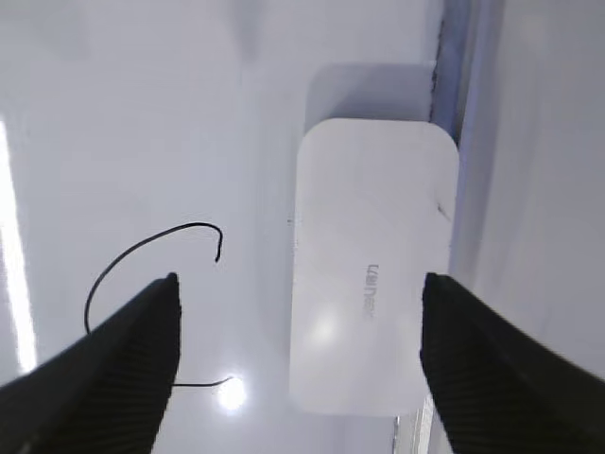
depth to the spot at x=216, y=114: 189 mm
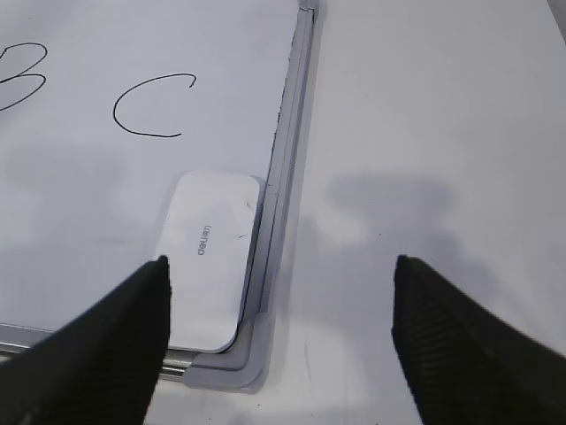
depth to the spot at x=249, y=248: 297 mm
